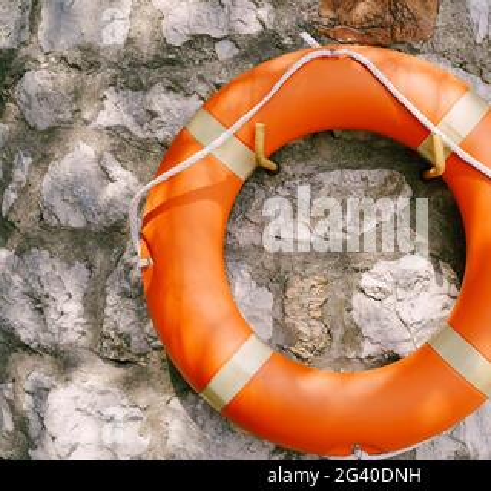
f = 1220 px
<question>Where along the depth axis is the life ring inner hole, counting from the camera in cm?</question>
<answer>Estimated at 226 cm.</answer>
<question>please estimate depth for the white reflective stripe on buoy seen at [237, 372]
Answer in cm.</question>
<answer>Roughly 211 cm.</answer>
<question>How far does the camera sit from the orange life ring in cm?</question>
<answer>The depth is 211 cm.</answer>
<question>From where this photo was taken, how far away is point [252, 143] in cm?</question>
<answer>Looks like 217 cm.</answer>
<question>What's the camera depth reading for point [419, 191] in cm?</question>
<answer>The camera is 227 cm from point [419, 191].</answer>
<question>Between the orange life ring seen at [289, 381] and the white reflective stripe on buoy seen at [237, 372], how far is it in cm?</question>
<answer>About 9 cm apart.</answer>
